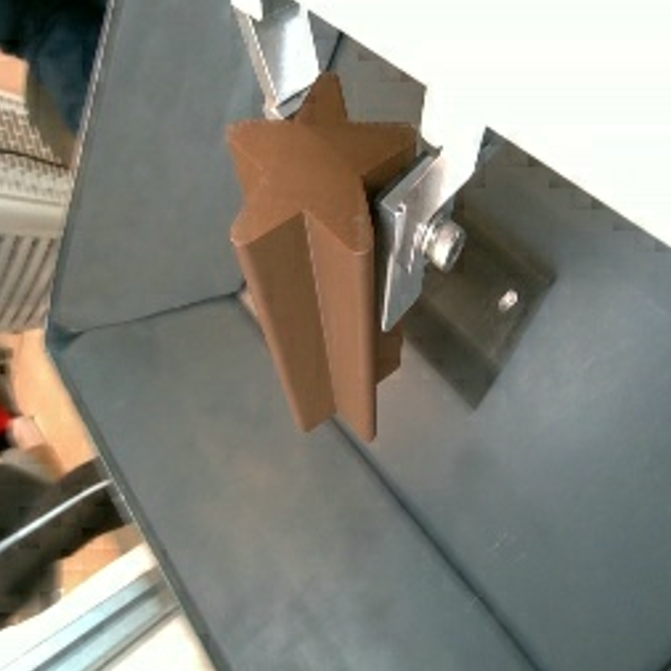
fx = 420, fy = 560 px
What's the depth to the point at (576, 247), in m? Use a full sentence.
The point at (576, 247) lies at roughly 0.349 m from the camera.

Please tell me the depth of the point at (149, 115) as seen from the camera. Measure in m. Use a full sentence.
In this image, the depth of the point at (149, 115) is roughly 0.446 m.

Estimate the distance from the camera to the point at (348, 651). Measure in m. Use a full sentence.
The range from the camera to the point at (348, 651) is 0.385 m.

Guess how far the point at (624, 348) is from the lens. Measure in m. Use a full sentence.
The point at (624, 348) is at a depth of 0.336 m.

Please determine how far apart the point at (576, 247) and the point at (128, 208) are. Measure in m. Use a full sentence.
Measured point to point, the point at (576, 247) and the point at (128, 208) are 0.469 m apart.

What is the true 3D distance from the point at (348, 651) to the point at (149, 115), in m? Use a full sentence.
The distance from the point at (348, 651) to the point at (149, 115) is 0.460 m.

